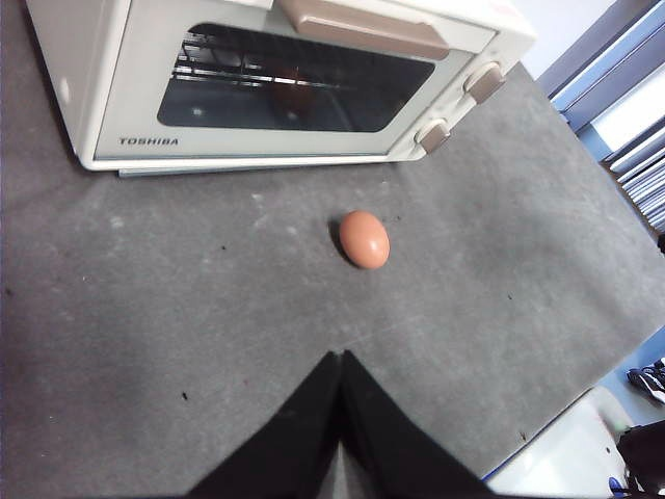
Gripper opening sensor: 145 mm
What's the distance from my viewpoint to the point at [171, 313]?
33.6 centimeters

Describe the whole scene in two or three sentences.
A white oven with a dark glass door and two knobs stands at the back of a dark grey surface, with a brown egg lying in front of it. A dark gripper reaches in from the bottom edge. Past the right side of the surface, some cables and pale objects can be partly seen.

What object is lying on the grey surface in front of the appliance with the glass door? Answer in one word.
Egg

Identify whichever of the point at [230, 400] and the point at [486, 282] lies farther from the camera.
the point at [486, 282]

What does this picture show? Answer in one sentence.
The picture shows a dark gripper above a grey surface that holds a brown egg and a white toaster oven.

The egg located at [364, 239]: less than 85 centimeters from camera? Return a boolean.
true

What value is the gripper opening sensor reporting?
The gripper opening sensor reports 145 mm.

